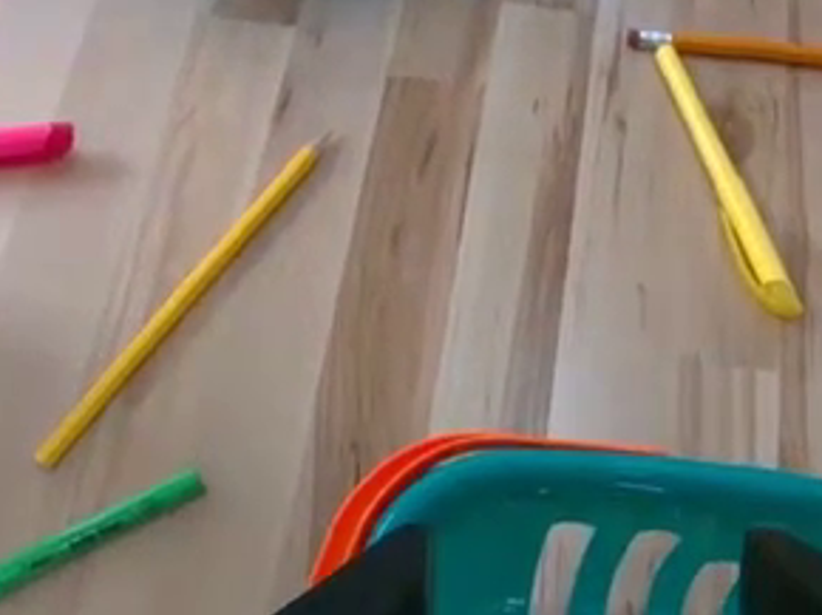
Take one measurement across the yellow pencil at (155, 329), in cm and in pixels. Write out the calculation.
True size: about 16.9 cm
Opposite edges: (41, 462), (322, 139)
Size in pixels = sqrt((322 - 41)^2 + (462 - 139)^2) = 428 px
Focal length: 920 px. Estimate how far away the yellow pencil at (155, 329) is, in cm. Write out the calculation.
Depth = focal length * true size / size in pixels = 920 * 16.9 / 428 = 36.3 cm
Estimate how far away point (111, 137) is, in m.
0.384
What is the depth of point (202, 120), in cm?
38.9
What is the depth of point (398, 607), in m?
0.083
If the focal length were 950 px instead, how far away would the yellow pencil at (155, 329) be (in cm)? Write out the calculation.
Depth = focal length * true size / size in pixels = 950 * 16.9 / 428 = 37.5 cm
